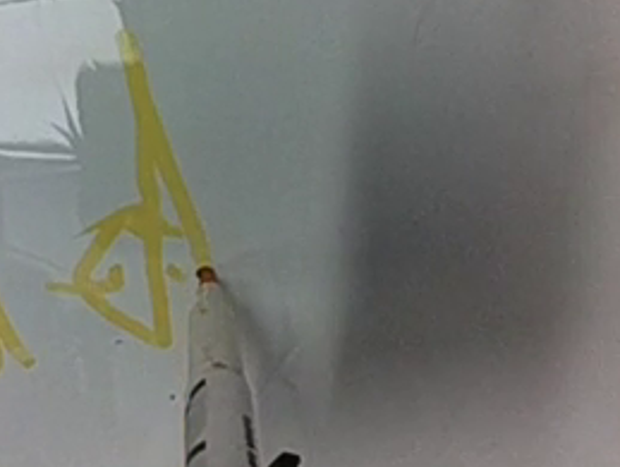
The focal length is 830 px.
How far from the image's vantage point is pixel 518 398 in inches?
7.01

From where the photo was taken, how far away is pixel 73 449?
17.0cm

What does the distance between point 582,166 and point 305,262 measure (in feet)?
0.187

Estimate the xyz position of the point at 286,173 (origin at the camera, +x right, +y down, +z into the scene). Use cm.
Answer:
(-0.4, -1.1, 14.8)

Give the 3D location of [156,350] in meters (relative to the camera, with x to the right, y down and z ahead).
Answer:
(-0.030, 0.024, 0.161)

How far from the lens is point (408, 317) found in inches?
6.48

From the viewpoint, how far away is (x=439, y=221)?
156 mm

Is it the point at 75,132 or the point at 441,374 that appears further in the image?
the point at 441,374

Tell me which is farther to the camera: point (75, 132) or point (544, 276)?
point (544, 276)

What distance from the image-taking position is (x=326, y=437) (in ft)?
0.575

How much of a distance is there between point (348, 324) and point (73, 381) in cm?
5.7

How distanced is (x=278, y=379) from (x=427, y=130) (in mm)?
59

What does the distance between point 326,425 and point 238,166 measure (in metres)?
0.062

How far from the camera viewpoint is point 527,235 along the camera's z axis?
6.30 inches

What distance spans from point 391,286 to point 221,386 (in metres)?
0.049

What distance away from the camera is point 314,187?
0.150 m

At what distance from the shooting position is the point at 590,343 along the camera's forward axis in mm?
174

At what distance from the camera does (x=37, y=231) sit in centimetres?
14.7

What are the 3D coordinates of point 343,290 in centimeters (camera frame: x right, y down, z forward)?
(0.6, 1.1, 16.0)

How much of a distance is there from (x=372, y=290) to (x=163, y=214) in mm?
43
